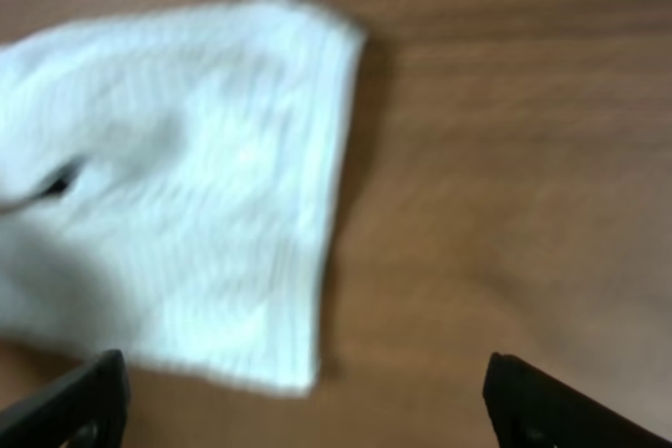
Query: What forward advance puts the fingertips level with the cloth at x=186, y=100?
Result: Around 143 millimeters to go.
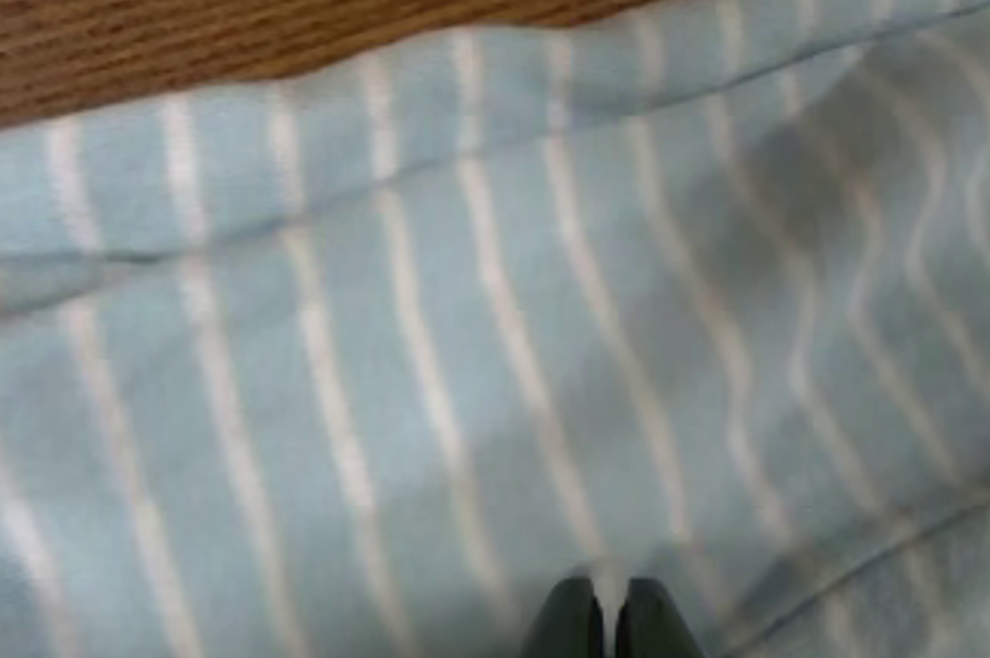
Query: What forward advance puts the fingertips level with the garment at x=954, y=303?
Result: Around 50 millimeters to go.
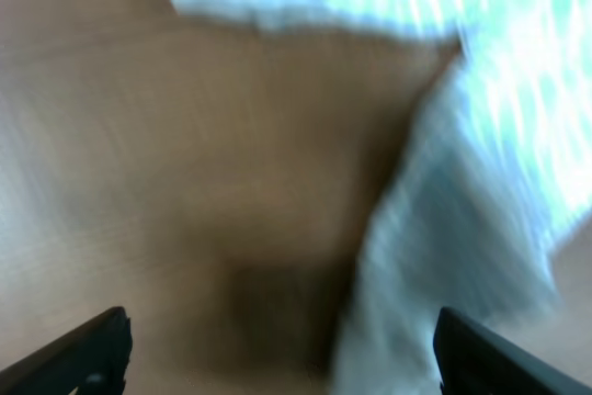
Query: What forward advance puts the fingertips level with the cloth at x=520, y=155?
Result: Around 109 millimeters to go.
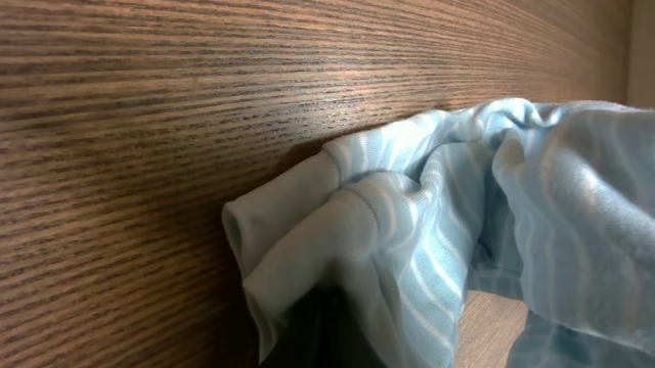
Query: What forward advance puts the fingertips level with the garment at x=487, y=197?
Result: Around 48 millimeters to go.
